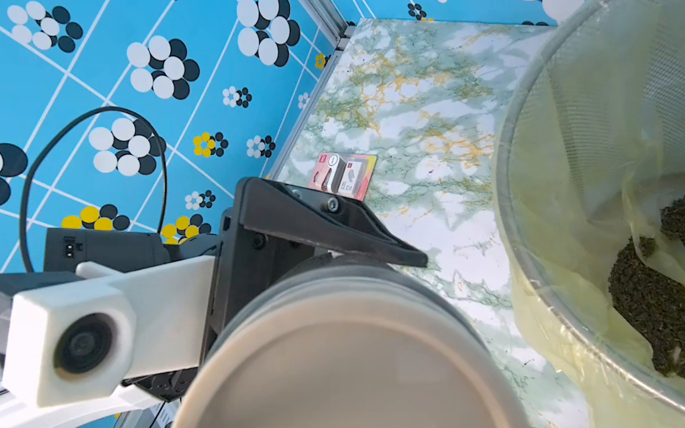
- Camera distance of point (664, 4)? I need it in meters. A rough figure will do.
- 0.27 meters
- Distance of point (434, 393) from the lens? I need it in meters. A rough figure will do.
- 0.07 meters
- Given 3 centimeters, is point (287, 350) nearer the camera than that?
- No
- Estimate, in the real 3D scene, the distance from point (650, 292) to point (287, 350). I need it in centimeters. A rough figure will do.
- 46 centimeters
